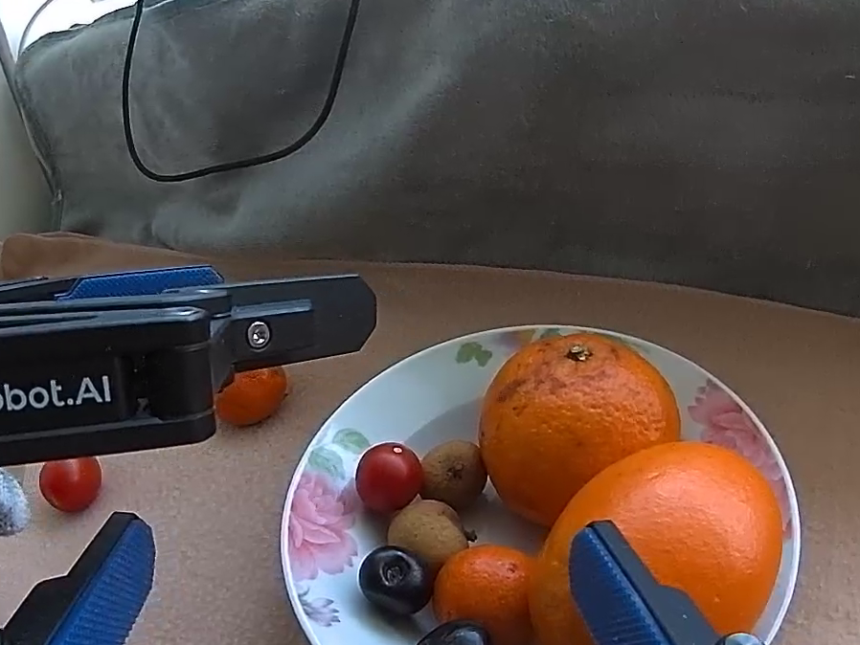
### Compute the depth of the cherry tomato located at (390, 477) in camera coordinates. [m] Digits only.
0.201

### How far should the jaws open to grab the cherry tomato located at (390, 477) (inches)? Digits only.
1.0

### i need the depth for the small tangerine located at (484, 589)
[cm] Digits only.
15.6

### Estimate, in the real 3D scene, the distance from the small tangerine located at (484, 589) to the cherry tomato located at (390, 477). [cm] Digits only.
5.7

